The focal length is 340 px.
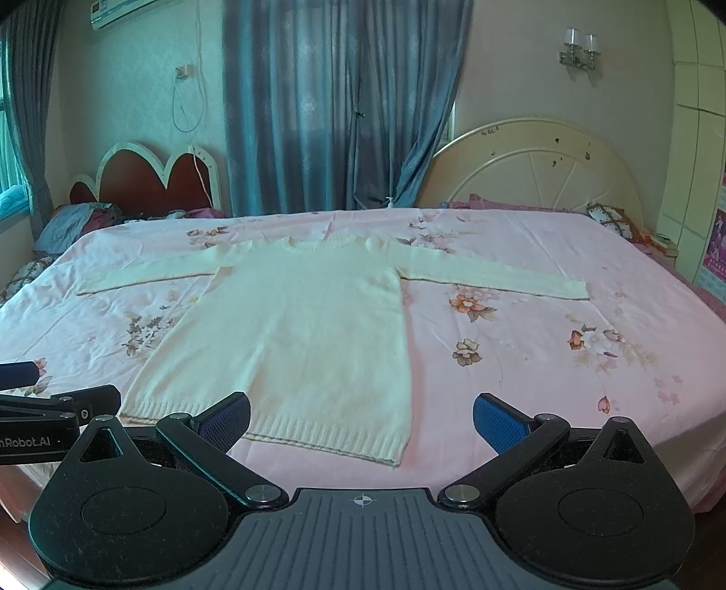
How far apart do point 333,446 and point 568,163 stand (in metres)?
2.339

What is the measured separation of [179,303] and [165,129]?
6.404 feet

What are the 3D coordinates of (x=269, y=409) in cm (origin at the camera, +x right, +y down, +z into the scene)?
(-10.6, 10.8, 36.2)

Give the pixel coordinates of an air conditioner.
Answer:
(122,14)

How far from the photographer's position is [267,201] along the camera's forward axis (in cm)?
196.0

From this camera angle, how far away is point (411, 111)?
1705 millimetres

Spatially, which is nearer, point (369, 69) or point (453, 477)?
point (453, 477)

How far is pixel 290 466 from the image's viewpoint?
1.002ft

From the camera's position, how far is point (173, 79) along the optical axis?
5.107 ft

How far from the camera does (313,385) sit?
1.305 feet

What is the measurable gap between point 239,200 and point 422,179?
1.149 m

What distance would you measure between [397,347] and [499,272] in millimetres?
327

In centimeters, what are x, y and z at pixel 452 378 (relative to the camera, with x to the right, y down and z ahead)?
(11.1, 8.1, 40.6)

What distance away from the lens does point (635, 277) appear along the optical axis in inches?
23.90

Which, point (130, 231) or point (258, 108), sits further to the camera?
point (258, 108)

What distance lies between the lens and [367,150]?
72.26 inches

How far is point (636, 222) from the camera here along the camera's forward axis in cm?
196.8

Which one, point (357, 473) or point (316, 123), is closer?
point (357, 473)
